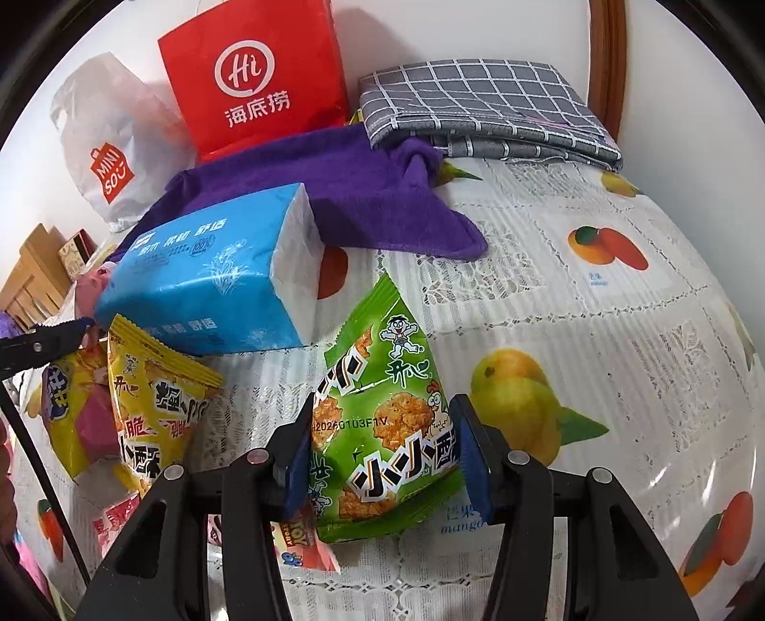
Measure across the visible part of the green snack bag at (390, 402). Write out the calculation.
Actual size ≈ 4.4 cm
Opposite edges: (312, 413), (444, 396)
Apparent size = sqrt((444 - 312)^2 + (413 - 396)^2) = 133 px
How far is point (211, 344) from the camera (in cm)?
15.1
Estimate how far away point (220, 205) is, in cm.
15.7
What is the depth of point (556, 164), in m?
0.27
